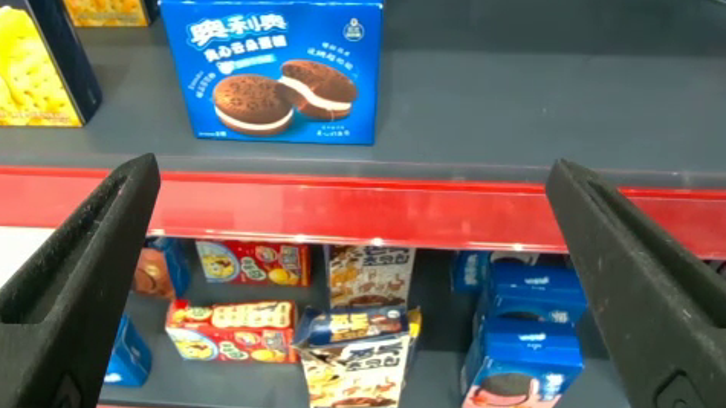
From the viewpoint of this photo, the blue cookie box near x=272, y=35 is nine inches away.
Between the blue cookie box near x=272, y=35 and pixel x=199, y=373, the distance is nineteen inches.
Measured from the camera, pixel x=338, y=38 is nine inches away.
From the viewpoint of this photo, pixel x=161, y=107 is eleven inches away.
